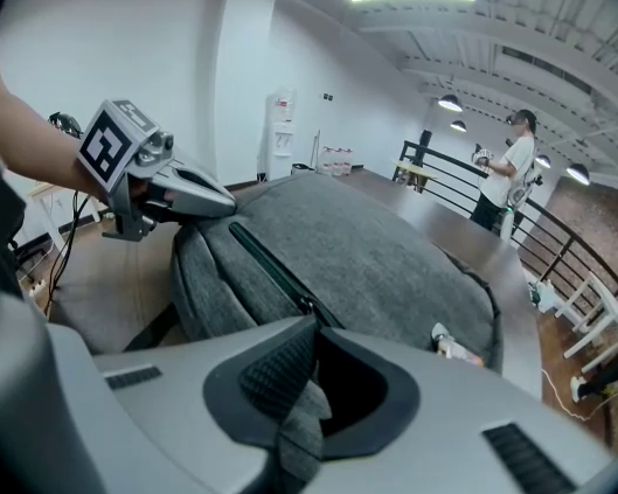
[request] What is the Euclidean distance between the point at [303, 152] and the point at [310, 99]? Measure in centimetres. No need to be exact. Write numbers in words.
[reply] Eighty-eight centimetres
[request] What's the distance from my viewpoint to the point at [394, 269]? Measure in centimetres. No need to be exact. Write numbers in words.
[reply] Sixteen centimetres
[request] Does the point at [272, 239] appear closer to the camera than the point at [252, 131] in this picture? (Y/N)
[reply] Y
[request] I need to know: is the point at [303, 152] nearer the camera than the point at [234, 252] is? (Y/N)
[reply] N
